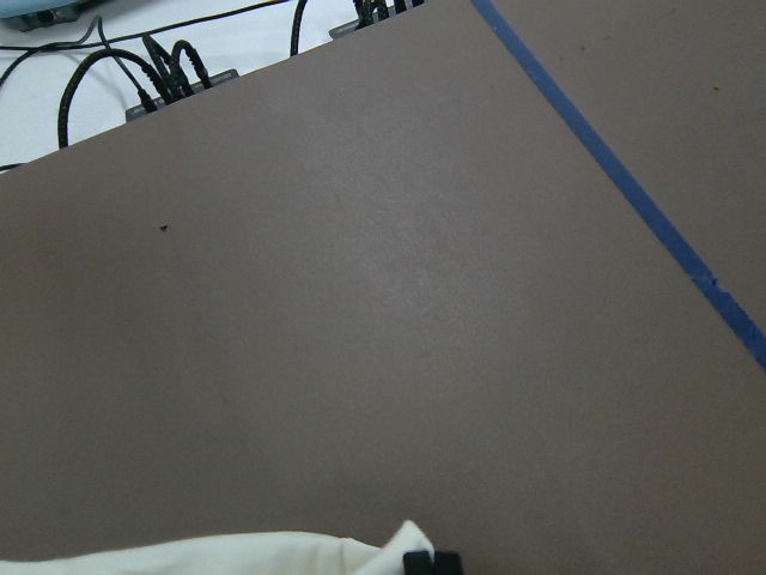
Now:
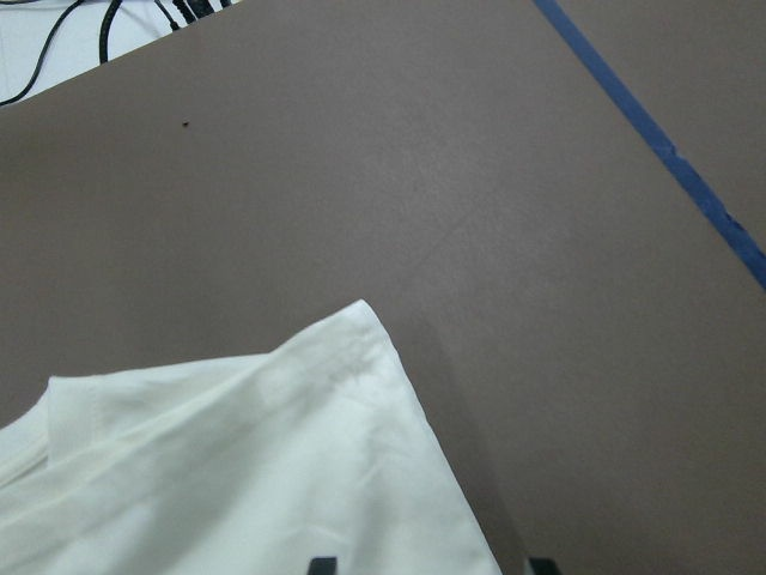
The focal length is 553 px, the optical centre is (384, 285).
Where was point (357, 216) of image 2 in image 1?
[369, 350]
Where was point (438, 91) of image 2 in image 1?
[453, 201]
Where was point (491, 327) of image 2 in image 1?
[532, 494]
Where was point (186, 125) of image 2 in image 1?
[164, 229]
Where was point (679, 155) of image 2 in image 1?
[720, 287]
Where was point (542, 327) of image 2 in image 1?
[591, 495]
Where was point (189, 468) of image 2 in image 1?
out of view
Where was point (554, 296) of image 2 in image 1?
[601, 455]
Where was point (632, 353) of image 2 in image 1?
[693, 529]
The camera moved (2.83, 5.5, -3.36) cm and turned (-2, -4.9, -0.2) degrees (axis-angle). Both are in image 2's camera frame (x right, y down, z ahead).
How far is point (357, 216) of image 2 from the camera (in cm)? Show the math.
Same point in image 1: (369, 350)
Lens distortion: small
Without the rotation = (369, 350) rotated by (2, 4.9, 0.2) degrees = (416, 331)
Shift in y = 331 - 216 = 115 px
Pixels from centre = 331 - 285 = 46 px
Depth = (focal length · move down - pixels from centre · move ahead) / shift = (553 · 5.5 - 46 · (-3.36)) / 115 = (3041.5 - (-154.56)) / 115 = 3196.06 / 115 = 27.8 cm
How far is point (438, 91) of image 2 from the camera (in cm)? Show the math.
Same point in image 1: (453, 201)
Lens distortion: small
Without the rotation = (453, 201) rotated by (2, 4.9, 0.2) degrees = (503, 180)
Shift in y = 180 - 91 = 89 px
Pixels from centre = 180 - 285 = -105 px
Depth = (focal length · move down - pixels from centre · move ahead) / shift = (553 · 5.5 - (-105) · (-3.36)) / 89 = (3041.5 - 352.8) / 89 = 2688.7 / 89 = 30.2 cm
